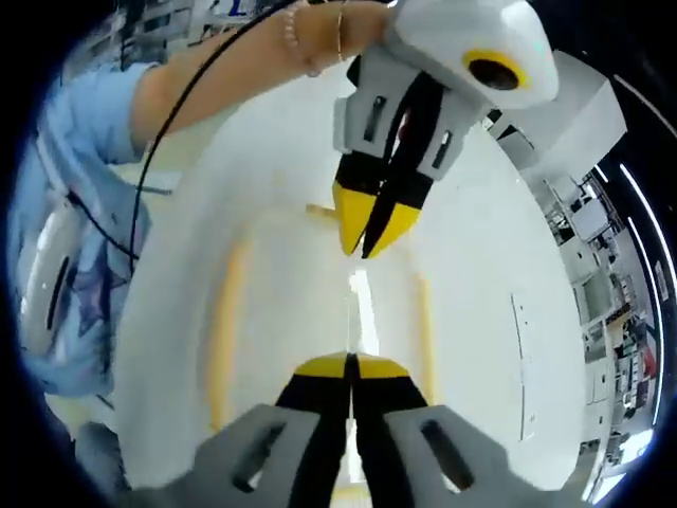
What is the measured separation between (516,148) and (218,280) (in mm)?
2001

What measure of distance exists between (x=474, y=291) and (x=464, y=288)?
0.078ft

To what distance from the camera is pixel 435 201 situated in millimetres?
388

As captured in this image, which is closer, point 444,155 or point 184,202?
point 444,155

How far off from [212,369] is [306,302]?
11.8 cm

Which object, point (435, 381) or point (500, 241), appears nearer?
point (435, 381)

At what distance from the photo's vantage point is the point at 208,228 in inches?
8.40

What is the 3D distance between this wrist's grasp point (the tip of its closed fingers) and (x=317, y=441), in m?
0.08

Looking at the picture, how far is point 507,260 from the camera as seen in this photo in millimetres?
400

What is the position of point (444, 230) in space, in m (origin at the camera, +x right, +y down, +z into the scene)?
(0.159, -0.045, 0.356)

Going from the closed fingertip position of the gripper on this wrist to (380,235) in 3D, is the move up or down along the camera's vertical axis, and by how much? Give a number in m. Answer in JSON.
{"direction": "up", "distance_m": 0.069}

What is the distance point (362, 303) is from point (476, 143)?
947 millimetres

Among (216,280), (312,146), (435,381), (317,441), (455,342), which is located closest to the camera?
(317,441)

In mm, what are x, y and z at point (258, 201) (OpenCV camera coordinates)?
(-115, -68, 253)

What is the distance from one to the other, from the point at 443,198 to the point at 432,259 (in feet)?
0.55

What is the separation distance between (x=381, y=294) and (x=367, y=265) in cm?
3.9

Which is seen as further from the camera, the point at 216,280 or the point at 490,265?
the point at 490,265

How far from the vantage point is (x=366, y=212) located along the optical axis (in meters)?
0.13

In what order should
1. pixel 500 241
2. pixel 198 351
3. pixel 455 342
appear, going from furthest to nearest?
pixel 500 241 → pixel 455 342 → pixel 198 351

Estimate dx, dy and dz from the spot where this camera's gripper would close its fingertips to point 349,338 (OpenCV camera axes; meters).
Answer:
(-0.013, 0.027, 0.087)

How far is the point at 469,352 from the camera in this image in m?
0.26

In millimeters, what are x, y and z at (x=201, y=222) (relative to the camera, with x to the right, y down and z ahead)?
(-173, -39, 212)

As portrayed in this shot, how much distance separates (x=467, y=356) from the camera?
25.1cm

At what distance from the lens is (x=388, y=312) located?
244 millimetres

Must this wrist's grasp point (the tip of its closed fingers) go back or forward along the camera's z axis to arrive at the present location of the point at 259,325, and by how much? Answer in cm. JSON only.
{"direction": "forward", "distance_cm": 6.2}

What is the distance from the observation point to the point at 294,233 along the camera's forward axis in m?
0.25

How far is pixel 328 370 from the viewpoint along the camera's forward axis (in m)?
0.09
